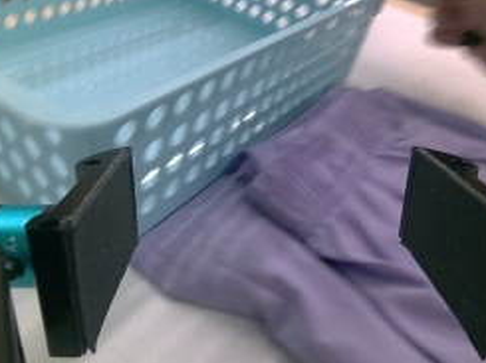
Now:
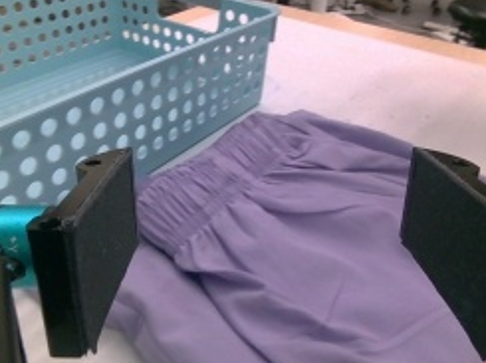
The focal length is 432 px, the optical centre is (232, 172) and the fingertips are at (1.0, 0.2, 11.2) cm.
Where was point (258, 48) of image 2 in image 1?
[361, 23]
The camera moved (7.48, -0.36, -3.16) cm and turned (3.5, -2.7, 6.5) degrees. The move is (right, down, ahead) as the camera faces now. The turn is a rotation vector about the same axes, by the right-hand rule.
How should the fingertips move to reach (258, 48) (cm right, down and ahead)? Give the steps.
Match in image 1: (361, 23)
Lens distortion: small
Without the rotation = (361, 23) rotated by (-3.5, 2.7, -6.5) degrees = (364, 35)
Parallax in x = 364 - 258 = 106 px
Pixels from centre = 364 - 232 = 132 px
Depth = (focal length × move right - pixels from centre × move ahead) / parallax = (432 × 7.48 - 132 × (-3.16)) / 106 = (3231.36 - (-417.12)) / 106 = 3648.48 / 106 = 34.4 cm
Right of the camera = (x - centre x) × depth / focal length = (258 - 232) × 34.4 / 432 = 2.1 cm
Down from the camera = (y - centre y) × depth / focal length = (48 - 172) × 34.4 / 432 = -9.9 cm
From the fingertips = (right, down, depth) - fingertips = (2.1, -9.9, 34.4) - (1.0, 0.2, 11.2) = (1.1, -10.1, 23.2) cm
Would the fingertips close on that exact spot? no
